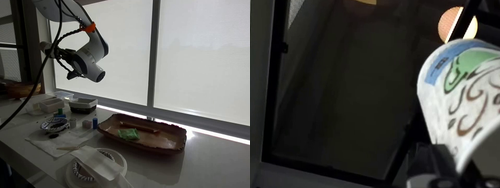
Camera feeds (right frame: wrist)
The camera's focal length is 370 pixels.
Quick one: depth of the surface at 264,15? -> About 3.8 ft.
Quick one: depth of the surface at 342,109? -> About 5.4 ft.
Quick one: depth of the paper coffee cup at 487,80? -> About 0.5 ft.
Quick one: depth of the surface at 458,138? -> About 0.5 ft.
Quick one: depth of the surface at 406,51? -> About 4.9 ft.
